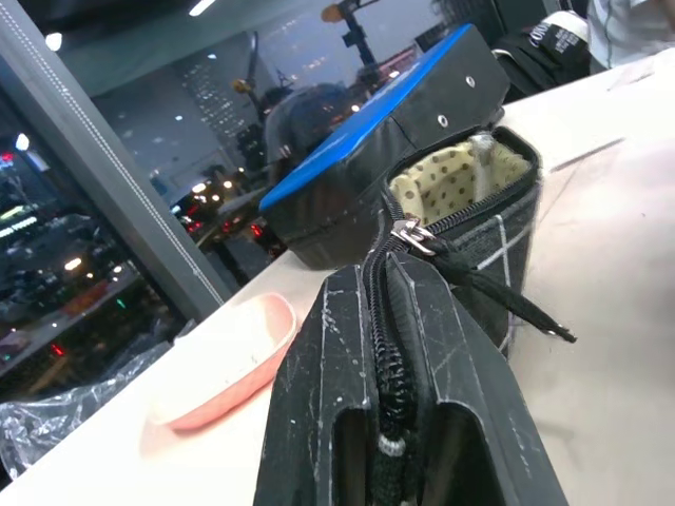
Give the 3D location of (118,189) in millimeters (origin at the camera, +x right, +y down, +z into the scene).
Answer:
(-387, -116, 722)

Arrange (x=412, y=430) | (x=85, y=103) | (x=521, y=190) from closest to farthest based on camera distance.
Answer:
(x=412, y=430) → (x=521, y=190) → (x=85, y=103)

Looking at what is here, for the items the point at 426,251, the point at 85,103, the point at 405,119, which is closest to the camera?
the point at 426,251

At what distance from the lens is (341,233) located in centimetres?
41.4

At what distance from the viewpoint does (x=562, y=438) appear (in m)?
0.173

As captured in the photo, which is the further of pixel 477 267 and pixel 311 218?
pixel 311 218

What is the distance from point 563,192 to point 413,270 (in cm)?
33.2

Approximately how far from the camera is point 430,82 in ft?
1.485

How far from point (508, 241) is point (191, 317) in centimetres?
77.1

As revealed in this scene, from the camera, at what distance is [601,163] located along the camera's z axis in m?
0.363

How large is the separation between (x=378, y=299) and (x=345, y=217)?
1.052ft

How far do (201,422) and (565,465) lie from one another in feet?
0.808

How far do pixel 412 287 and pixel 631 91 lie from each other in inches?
22.97

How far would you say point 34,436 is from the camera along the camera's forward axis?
26.09 inches

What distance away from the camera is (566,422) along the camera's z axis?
17.8 centimetres

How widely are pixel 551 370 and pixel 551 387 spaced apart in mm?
11

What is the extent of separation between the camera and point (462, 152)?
0.199m

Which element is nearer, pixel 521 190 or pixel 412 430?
pixel 412 430

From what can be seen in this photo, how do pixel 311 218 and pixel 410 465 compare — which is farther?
pixel 311 218

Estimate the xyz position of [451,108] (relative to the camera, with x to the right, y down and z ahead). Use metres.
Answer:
(0.126, -0.166, 0.467)

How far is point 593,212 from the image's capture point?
308 mm

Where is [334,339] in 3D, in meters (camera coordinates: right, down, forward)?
(-0.001, 0.013, 0.064)

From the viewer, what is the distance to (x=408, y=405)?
0.197 feet
